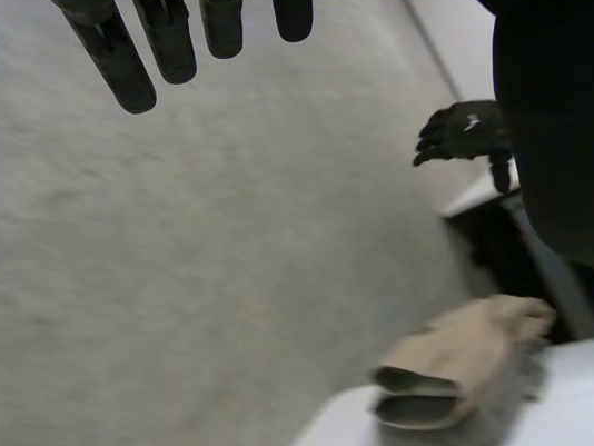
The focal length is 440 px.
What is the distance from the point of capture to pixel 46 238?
0.643m

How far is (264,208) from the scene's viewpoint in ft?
3.276

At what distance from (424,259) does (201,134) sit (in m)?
0.884

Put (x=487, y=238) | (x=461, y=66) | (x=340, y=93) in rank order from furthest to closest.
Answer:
1. (x=461, y=66)
2. (x=487, y=238)
3. (x=340, y=93)

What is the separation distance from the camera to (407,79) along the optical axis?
203.1cm

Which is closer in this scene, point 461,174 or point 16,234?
point 16,234

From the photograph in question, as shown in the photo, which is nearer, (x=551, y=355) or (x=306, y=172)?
(x=551, y=355)

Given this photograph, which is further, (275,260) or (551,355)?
(275,260)

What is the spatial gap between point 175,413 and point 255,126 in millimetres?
676

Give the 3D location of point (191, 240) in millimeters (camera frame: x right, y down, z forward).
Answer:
(-197, 33, 825)

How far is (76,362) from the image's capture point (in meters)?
0.612

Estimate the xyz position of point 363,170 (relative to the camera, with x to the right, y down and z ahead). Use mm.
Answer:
(213, -169, 1398)

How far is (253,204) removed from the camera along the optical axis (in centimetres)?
98.1

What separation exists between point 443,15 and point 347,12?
891 millimetres

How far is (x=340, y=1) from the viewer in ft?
5.935

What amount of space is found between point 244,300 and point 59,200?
0.371 meters

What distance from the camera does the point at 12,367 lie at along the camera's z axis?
0.558 metres

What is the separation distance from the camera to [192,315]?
2.523 feet

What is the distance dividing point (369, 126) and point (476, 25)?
50.56 inches

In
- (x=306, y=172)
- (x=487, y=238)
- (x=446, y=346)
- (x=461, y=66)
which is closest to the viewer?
(x=446, y=346)

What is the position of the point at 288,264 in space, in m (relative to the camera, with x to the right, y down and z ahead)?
(-0.018, 0.092, 0.988)

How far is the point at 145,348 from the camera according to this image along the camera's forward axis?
0.686m

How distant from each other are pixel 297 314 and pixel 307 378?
0.133 metres
